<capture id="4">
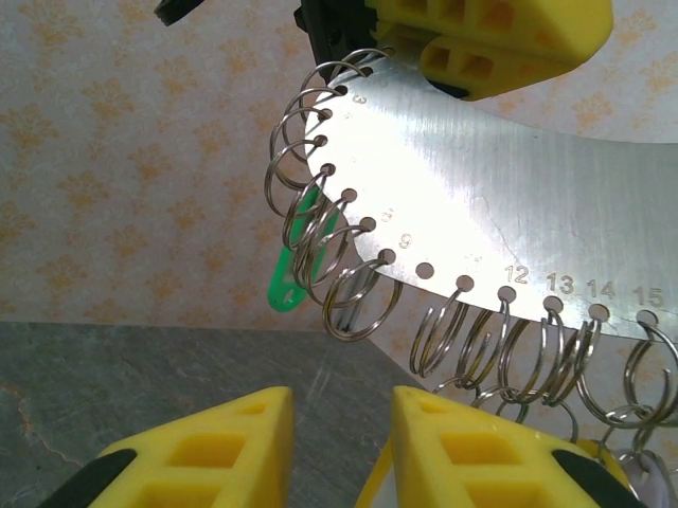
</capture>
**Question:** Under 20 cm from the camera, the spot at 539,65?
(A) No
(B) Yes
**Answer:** (B) Yes

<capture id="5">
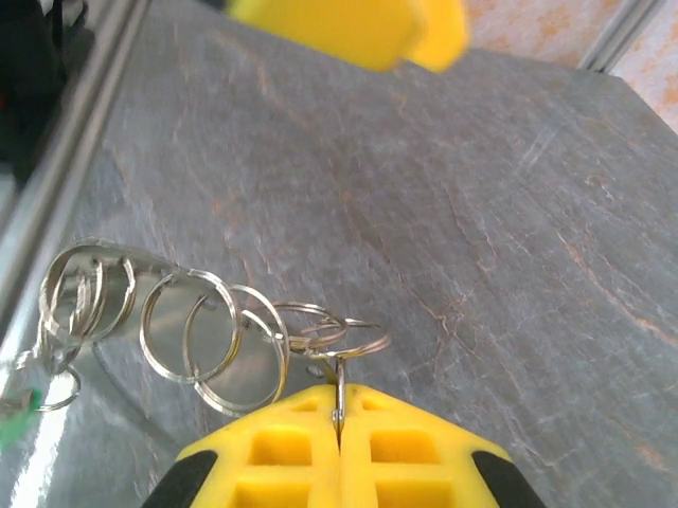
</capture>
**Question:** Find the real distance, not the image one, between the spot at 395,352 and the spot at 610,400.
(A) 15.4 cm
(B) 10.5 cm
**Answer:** (A) 15.4 cm

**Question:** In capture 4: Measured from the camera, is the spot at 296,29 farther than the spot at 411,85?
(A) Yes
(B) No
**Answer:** (A) Yes

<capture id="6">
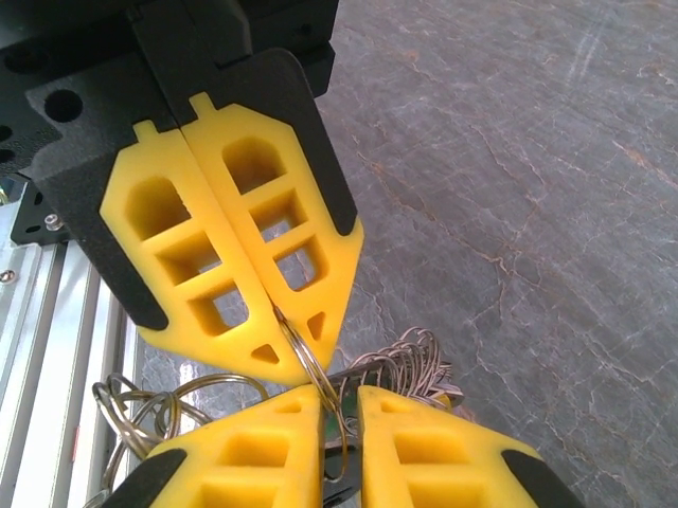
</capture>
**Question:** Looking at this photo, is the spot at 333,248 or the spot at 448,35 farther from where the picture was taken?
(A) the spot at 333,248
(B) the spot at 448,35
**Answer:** (B) the spot at 448,35

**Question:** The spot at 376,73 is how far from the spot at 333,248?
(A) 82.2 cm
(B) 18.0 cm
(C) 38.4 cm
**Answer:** (C) 38.4 cm

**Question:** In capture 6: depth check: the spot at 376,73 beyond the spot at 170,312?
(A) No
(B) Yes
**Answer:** (B) Yes

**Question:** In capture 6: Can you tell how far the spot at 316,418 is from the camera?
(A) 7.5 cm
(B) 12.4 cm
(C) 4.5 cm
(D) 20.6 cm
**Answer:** (A) 7.5 cm

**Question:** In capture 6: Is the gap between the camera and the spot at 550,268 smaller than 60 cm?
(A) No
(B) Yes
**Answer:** (B) Yes

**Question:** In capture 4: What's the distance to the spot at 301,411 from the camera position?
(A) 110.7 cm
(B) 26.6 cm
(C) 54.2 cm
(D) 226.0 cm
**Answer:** (C) 54.2 cm

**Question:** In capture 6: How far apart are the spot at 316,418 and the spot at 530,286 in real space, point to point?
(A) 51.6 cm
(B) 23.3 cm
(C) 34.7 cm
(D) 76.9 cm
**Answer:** (B) 23.3 cm

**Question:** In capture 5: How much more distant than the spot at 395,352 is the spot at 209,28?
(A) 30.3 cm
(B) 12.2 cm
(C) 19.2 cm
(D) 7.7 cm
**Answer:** (C) 19.2 cm

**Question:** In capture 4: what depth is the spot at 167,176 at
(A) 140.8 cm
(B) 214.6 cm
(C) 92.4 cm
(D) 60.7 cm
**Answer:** (D) 60.7 cm

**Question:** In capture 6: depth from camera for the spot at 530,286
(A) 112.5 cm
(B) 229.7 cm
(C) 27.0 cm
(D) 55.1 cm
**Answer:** (C) 27.0 cm

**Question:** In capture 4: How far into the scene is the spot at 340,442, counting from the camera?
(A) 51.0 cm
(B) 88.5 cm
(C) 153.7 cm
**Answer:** (A) 51.0 cm

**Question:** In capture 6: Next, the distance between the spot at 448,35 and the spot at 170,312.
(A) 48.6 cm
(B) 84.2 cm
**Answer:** (A) 48.6 cm

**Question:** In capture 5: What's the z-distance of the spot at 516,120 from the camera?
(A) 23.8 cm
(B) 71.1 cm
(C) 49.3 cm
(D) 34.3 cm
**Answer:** (C) 49.3 cm

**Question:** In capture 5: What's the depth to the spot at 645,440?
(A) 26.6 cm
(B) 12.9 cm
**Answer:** (A) 26.6 cm

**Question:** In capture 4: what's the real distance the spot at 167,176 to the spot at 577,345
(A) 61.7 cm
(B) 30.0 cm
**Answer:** (A) 61.7 cm

